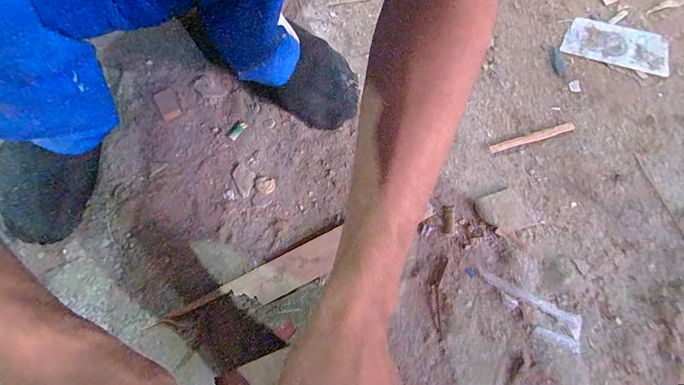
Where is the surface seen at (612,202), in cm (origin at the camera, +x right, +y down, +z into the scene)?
(32.2, 1.1, 41.8)

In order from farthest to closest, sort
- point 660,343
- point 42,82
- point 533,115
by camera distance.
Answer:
point 533,115, point 660,343, point 42,82

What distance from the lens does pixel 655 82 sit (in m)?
0.470

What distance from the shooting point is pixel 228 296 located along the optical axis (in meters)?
0.356

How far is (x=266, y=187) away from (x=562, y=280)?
0.340 meters

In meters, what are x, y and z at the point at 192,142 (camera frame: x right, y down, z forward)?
(-0.179, -0.061, 0.422)

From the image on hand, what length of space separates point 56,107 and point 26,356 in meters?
0.245

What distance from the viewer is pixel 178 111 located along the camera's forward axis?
438 mm

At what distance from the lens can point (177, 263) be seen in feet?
1.211

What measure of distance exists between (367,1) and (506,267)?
0.405 meters

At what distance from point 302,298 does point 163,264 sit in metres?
0.152

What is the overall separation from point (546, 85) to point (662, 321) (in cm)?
30.4

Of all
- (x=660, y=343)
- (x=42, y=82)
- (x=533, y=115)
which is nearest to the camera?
(x=42, y=82)

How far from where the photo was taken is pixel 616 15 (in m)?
0.517

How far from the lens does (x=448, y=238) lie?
1.264 ft

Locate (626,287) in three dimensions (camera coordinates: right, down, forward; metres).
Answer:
(0.314, 0.105, 0.387)

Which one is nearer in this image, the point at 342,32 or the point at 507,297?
the point at 507,297

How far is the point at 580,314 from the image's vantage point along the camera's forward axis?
1.214 feet

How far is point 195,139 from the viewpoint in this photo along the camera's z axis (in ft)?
1.388

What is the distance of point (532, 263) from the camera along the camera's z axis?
15.05 inches

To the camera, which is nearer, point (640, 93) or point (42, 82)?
point (42, 82)

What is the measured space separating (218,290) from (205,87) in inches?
10.11

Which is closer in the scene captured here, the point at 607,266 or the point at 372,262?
the point at 372,262
